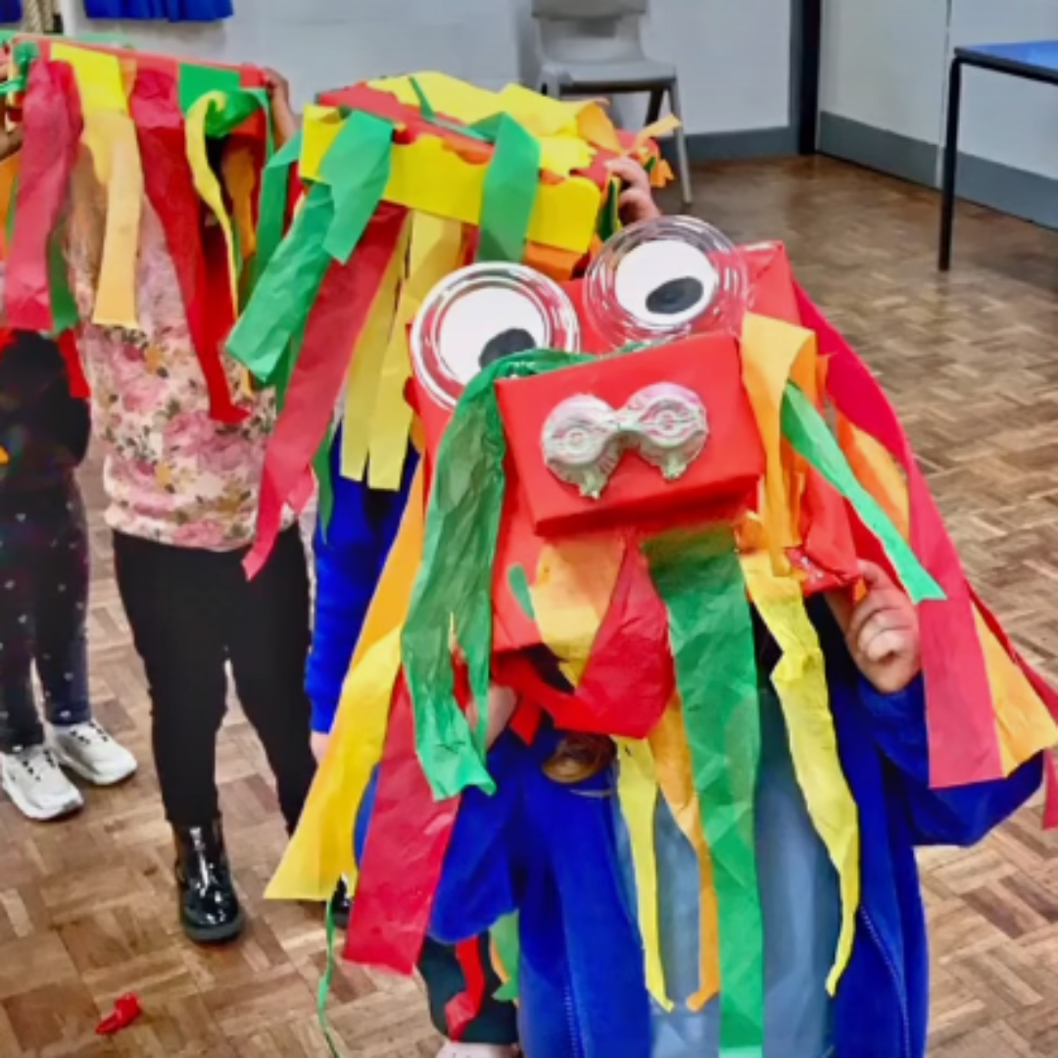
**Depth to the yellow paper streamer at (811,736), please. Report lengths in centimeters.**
About 190.4 centimeters from the camera.

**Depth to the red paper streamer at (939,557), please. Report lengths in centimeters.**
About 190.6 centimeters from the camera.

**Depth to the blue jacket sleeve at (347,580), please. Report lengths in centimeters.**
About 227.0 centimeters from the camera.

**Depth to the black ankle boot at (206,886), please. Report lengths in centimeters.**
About 329.8 centimeters from the camera.

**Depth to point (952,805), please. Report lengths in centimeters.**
About 196.5 centimeters from the camera.

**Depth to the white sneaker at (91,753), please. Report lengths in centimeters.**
About 372.3 centimeters from the camera.

